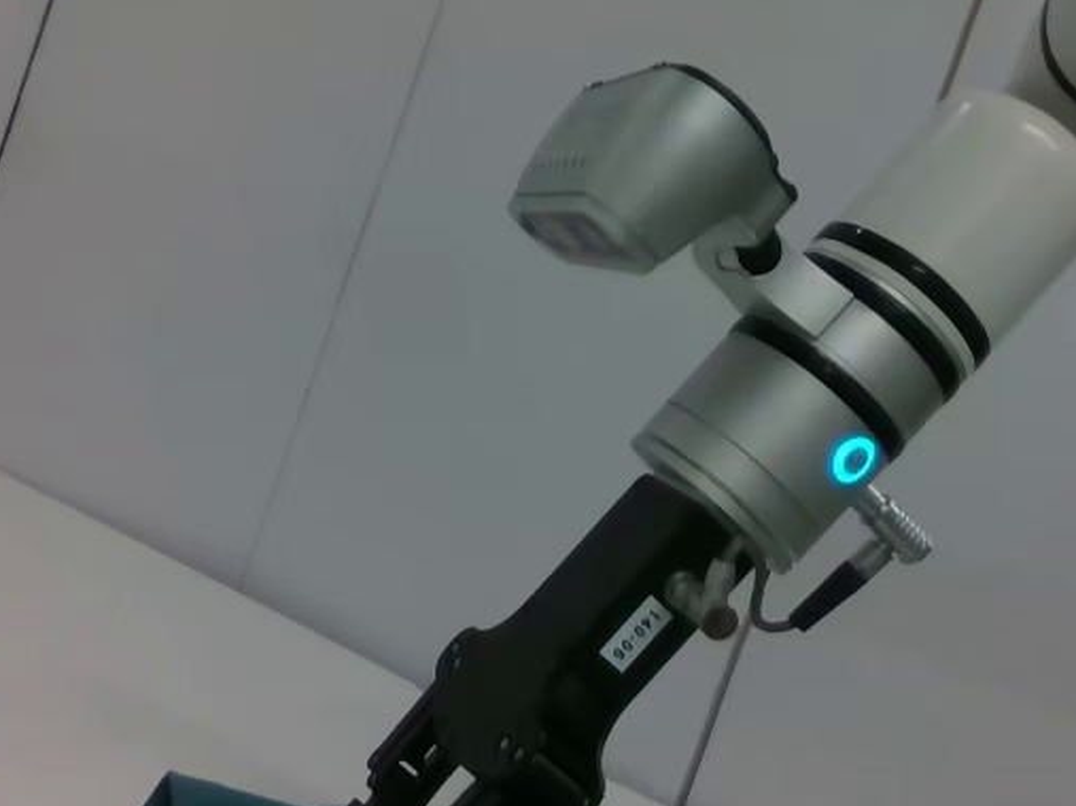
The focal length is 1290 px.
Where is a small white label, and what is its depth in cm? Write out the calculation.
Pixel: (635, 641)
Edge pixels: (609, 664), (661, 605)
Apparent size = √((661 − 609)² + (664 − 605)²) = 79 px
True size ≈ 2.5 cm
Depth = focal length × true size / apparent size = 1290 × 2.5 / 79 = 40.8 cm
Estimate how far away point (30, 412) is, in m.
1.16
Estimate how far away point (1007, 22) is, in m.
0.84
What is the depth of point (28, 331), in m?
1.17
